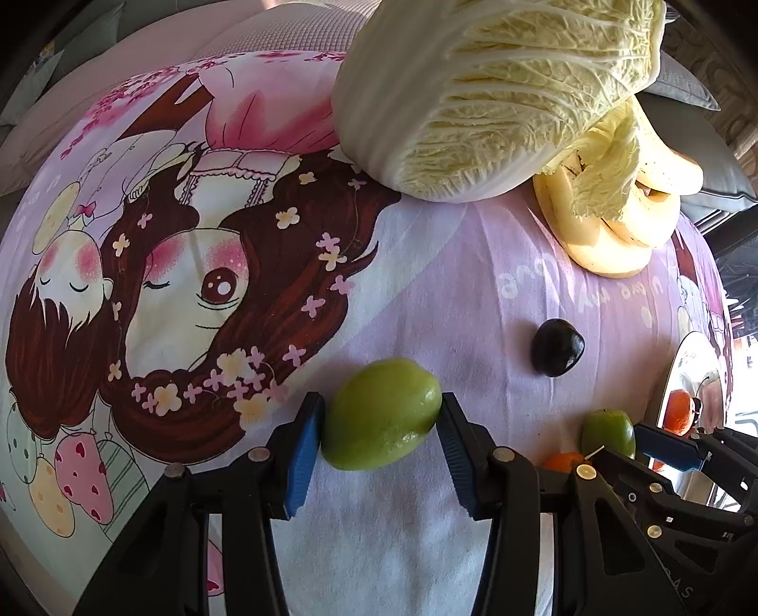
estimated width of the round green fruit seen at column 382, row 412 = 0.038 m
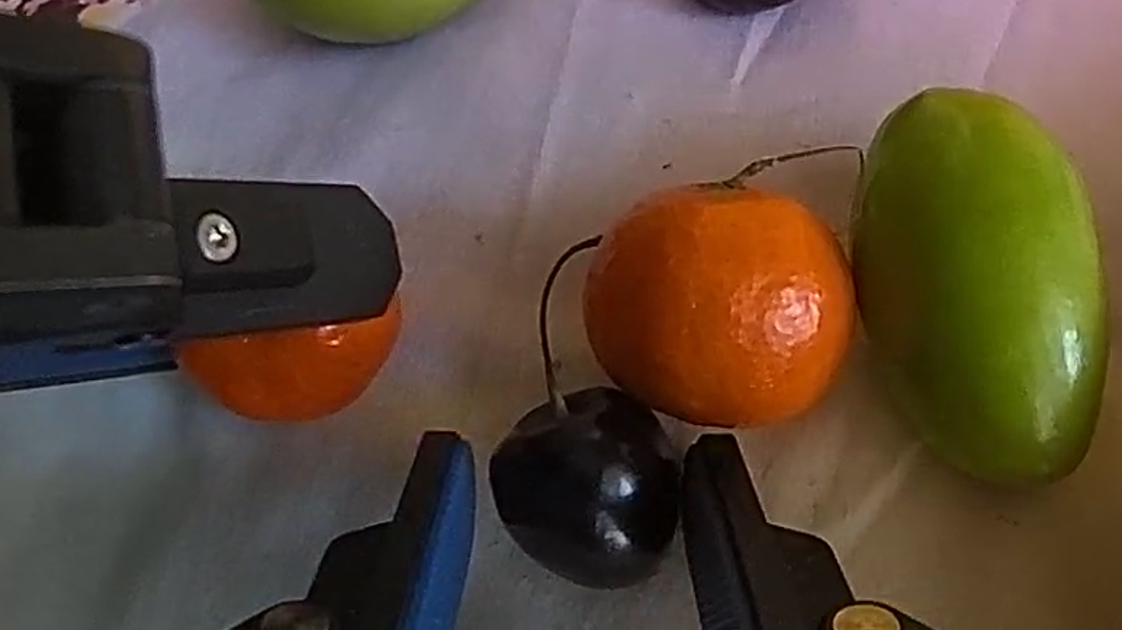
estimated width of the dark cherry seen at column 588, row 484 = 0.025 m
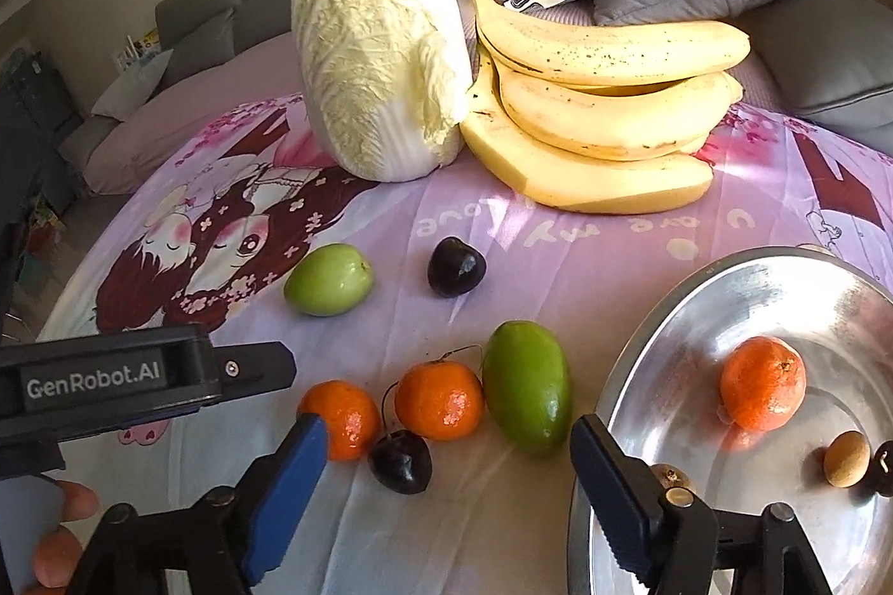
estimated width of the dark plum seen at column 455, row 267 = 0.028 m
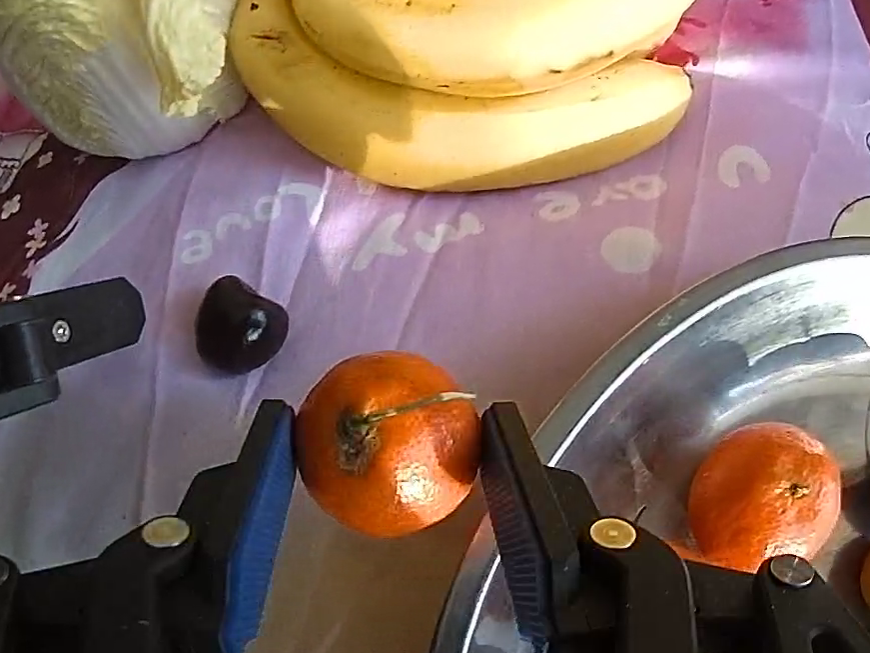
estimated width of the orange tangerine seen at column 391, row 443 = 0.035 m
